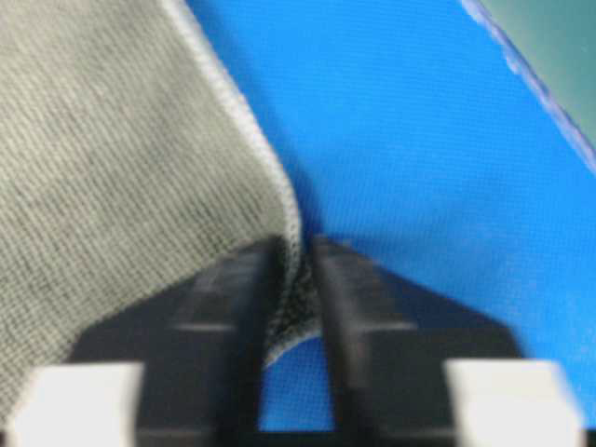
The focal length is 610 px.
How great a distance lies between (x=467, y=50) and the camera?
17.8cm

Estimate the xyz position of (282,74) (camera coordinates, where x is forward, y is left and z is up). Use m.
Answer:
(0.176, 0.003, 0.046)

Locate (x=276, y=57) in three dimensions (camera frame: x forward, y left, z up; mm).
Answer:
(176, 5, 51)

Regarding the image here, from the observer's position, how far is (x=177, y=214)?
17.6cm

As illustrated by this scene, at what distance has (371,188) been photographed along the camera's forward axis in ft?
0.570

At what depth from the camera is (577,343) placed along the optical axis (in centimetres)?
17.1

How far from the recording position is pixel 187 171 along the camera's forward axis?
178mm

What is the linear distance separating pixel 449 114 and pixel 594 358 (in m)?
0.081

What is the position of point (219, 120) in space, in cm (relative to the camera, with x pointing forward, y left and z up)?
(18.1, 2.2, 3.3)

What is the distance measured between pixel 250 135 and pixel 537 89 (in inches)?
3.38

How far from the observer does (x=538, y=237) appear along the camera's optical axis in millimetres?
174

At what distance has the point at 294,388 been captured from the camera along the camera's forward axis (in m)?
0.173

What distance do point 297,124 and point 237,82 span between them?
25 millimetres

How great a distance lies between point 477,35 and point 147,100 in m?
0.099

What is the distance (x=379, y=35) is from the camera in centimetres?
17.8

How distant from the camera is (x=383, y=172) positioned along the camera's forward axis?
0.174 m

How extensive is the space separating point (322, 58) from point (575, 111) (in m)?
0.075

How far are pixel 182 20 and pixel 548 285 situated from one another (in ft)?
0.438
